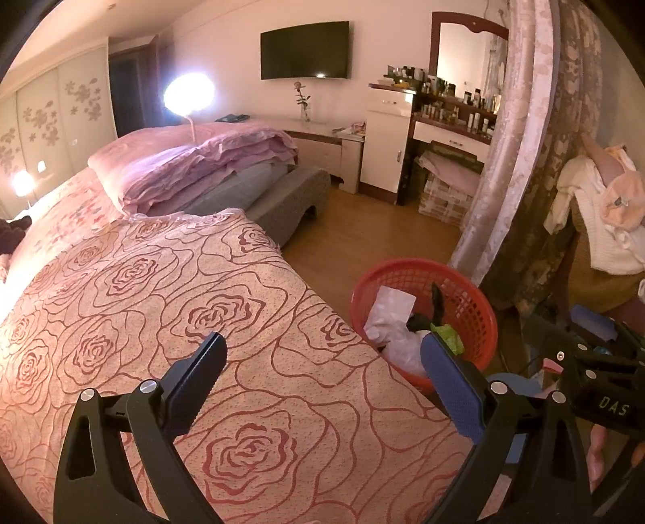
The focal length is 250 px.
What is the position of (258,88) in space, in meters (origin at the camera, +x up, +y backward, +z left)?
(1.845, -2.007, 0.655)

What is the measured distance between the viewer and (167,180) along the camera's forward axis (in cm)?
69.1

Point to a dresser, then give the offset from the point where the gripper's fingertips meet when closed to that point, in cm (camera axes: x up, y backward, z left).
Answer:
(388, 145), offset (80.7, -126.2, -41.5)

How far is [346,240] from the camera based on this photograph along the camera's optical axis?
1320 millimetres

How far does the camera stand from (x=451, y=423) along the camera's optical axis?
6.05 inches

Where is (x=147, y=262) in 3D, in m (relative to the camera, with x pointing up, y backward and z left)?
(0.008, -0.273, 0.232)

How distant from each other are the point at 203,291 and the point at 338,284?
0.87 meters

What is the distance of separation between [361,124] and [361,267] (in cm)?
100.6

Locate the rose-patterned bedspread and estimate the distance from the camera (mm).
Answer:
(160,322), 212 mm

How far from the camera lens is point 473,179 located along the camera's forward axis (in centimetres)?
128.6

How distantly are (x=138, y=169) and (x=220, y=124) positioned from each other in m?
0.71

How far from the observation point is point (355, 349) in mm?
208

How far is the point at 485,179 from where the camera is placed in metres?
0.76

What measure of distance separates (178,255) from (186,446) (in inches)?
9.26

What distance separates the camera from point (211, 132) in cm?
101.3

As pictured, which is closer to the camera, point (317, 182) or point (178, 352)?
point (178, 352)

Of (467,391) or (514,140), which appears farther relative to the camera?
(514,140)

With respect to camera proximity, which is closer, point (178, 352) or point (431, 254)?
point (178, 352)

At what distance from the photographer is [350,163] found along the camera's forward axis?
5.252ft
